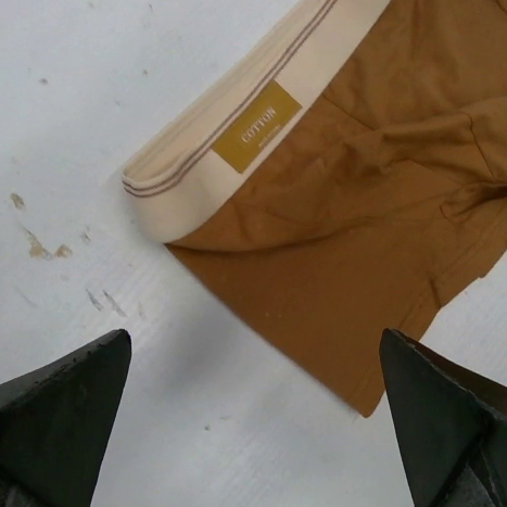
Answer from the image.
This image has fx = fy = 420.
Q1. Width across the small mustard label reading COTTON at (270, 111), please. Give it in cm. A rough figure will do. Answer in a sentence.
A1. From the image, the width of the small mustard label reading COTTON at (270, 111) is estimated at 2 centimeters.

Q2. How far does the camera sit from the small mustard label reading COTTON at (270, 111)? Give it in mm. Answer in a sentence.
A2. The small mustard label reading COTTON at (270, 111) lies at roughly 257 millimeters from the camera.

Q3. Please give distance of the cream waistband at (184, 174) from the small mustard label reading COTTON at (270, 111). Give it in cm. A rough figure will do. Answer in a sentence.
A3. In the real scene, the cream waistband at (184, 174) and the small mustard label reading COTTON at (270, 111) are separated by 7 centimeters, point to point.

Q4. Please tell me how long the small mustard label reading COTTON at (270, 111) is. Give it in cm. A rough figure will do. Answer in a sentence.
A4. The longest measurement of the small mustard label reading COTTON at (270, 111) is around 6 centimeters.

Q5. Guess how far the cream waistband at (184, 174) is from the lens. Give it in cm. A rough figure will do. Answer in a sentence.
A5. Along the camera's viewing axis, the cream waistband at (184, 174) is 25 centimeters out.

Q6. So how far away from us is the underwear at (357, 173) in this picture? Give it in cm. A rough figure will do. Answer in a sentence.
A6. Seen from the camera, the underwear at (357, 173) lies at a depth of 26 centimeters.

